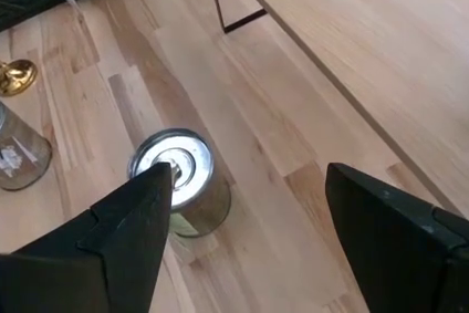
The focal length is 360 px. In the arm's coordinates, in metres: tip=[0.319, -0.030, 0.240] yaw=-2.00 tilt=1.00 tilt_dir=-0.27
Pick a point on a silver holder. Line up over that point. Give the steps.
Silver holder: pixel (181, 180)
Going straight down, the gripper lands at: (305, 302)
Gap right in the image ≈ -0.084 m
Gap up in the image ≈ 0.080 m
Image right, in the arm's axes = (cos(yaw), sin(yaw)) = (cos(-2.00), sin(-2.00)) = (-0.416, -0.909)
Image up, in the arm's axes = (-sin(yaw), cos(yaw)) = (0.909, -0.416)
Move = gap right × image right + gap up × image up = -0.084 × (-0.416, -0.909) + 0.080 × (0.909, -0.416) = (0.108, 0.043) m
Target = tip + move = (0.319, -0.030) + (0.108, 0.043) = (0.427, 0.013) m
Distance to move = √(0.108² + 0.043²) = 0.116 m
Lined up before moving (within 0.02 m)? 0.116 ≥ 0.02, so no
